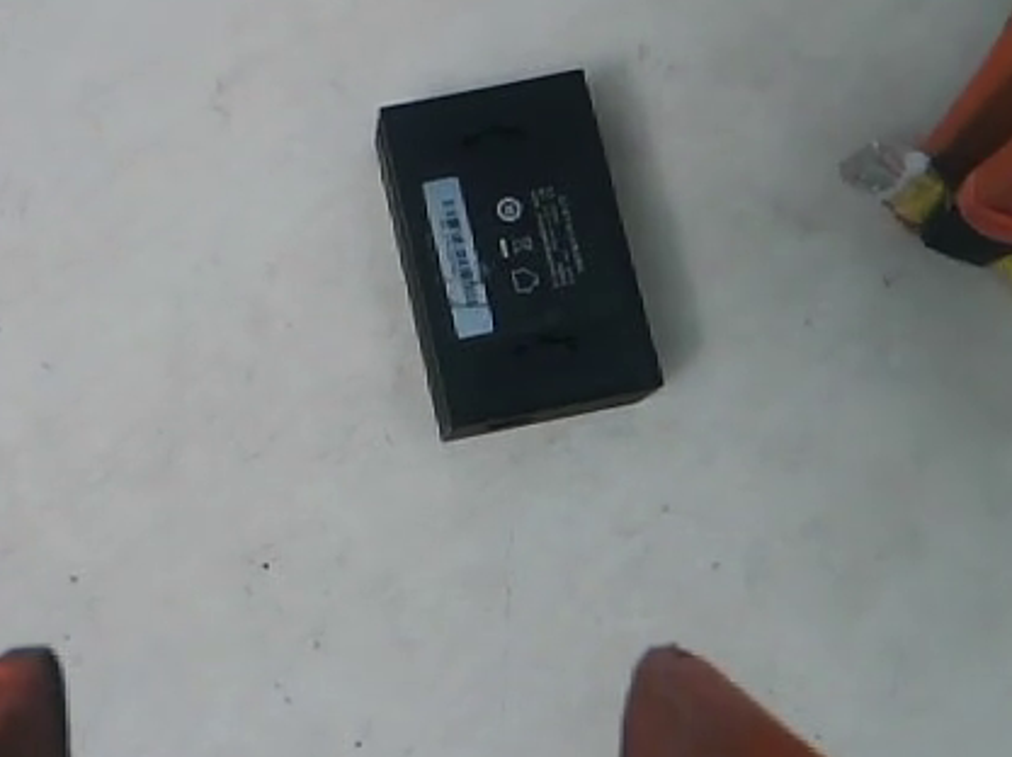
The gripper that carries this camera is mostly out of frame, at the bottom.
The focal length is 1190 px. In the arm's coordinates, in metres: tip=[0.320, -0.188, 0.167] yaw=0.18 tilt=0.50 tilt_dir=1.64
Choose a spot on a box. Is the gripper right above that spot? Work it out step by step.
Box: at (518, 251)
Going straight down, the gripper lands at: (305, 639)
Offset right in the picture: about 0.051 m
Offset up in the picture: about 0.093 m
Picture right, in the arm's axes = (cos(yaw), sin(yaw)) = (cos(0.18), sin(0.18)) = (0.984, 0.179)
Picture up, in the arm's axes = (-sin(yaw), cos(yaw)) = (-0.179, 0.984)
Move = offset right * picture right + offset up * picture up = 0.051 * (0.984, 0.179) + 0.093 * (-0.179, 0.984) = (0.034, 0.101) m
Target = tip + move = (0.320, -0.188) + (0.034, 0.101) = (0.354, -0.087) m
Distance to move = sqrt(0.034^2 + 0.101^2) = 0.107 m
Lined up (within 0.02 m)? 0.107 >= 0.02, so no
